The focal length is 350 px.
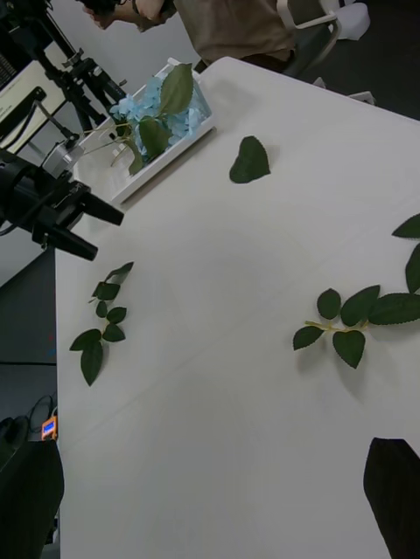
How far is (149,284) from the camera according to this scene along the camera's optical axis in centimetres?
63.3

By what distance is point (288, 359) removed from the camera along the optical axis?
0.408 meters

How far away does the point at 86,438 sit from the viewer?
1.689 feet

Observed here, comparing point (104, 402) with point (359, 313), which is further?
point (104, 402)

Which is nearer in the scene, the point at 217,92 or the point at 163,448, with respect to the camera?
the point at 163,448

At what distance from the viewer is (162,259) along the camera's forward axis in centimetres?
65.1

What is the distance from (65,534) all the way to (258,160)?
645 mm

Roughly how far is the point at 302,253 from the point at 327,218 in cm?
6.4

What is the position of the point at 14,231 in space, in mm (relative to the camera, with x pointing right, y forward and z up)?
(-1513, 2707, 388)

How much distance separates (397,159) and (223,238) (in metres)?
0.280

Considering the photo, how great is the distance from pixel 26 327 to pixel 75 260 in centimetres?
192.9

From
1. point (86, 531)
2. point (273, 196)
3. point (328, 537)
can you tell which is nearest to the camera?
point (328, 537)

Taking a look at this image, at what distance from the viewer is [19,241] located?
9.097ft

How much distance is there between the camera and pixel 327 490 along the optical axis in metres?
0.317

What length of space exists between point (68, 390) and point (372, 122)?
2.210 feet

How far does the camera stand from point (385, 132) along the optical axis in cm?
51.5

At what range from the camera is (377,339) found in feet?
1.195

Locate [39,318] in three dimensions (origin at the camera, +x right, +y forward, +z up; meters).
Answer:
(-1.172, 2.423, -0.268)

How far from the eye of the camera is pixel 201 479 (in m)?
0.387

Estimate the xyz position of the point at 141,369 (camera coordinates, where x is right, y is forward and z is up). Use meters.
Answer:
(-0.099, 0.528, -0.137)

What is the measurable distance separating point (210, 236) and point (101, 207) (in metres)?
0.192

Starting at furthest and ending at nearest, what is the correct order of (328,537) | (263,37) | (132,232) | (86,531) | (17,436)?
(17,436)
(263,37)
(132,232)
(86,531)
(328,537)

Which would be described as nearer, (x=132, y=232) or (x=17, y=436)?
(x=132, y=232)
